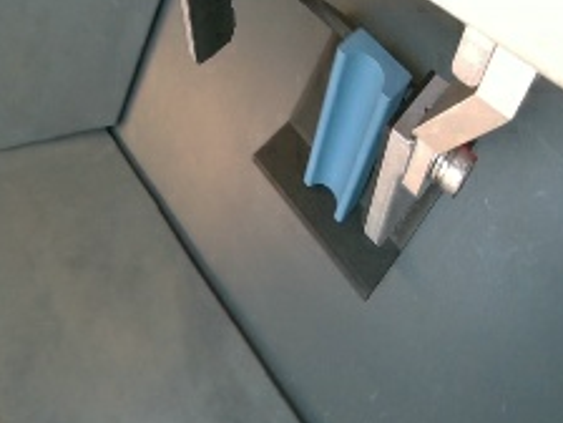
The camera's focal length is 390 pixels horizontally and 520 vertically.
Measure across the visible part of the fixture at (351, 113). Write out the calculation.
True size ≈ 9.9 cm
Edge pixels: (319, 185), (382, 48)
Apparent size = √((382 − 319)² + (185 − 48)²) = 151 px
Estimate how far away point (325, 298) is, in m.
0.333
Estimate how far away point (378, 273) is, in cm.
28.1
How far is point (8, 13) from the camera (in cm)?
38.3
